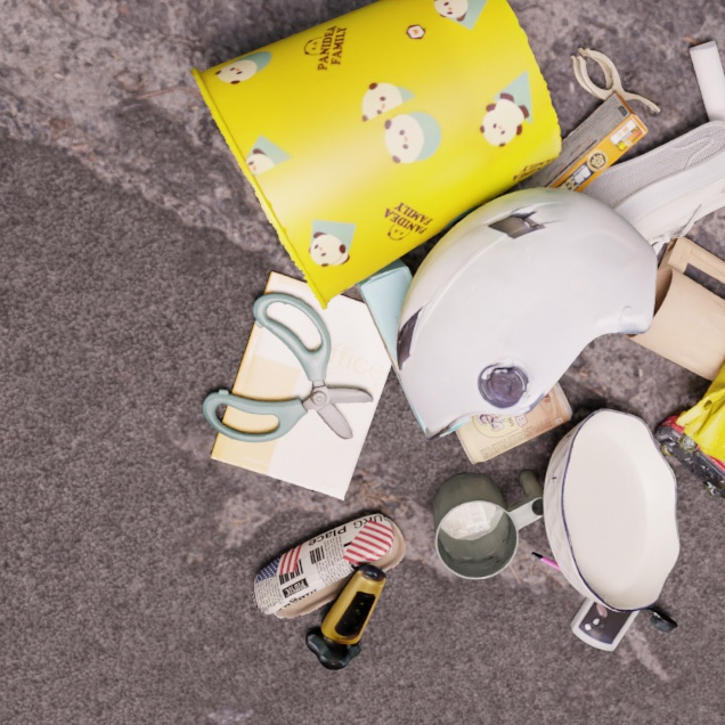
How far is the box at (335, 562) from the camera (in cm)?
108.6
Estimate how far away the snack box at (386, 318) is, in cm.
103.3
